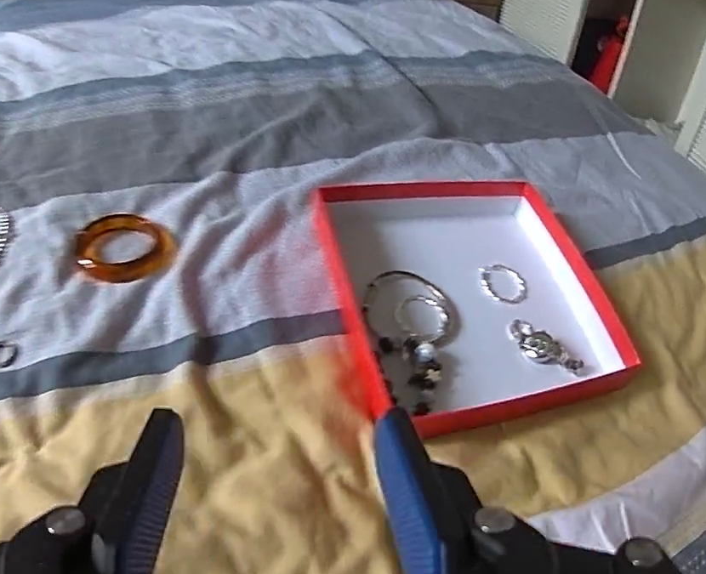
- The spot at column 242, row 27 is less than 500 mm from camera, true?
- no
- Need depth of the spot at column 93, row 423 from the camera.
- ~10.9 in
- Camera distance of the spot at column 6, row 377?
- ~11.1 in
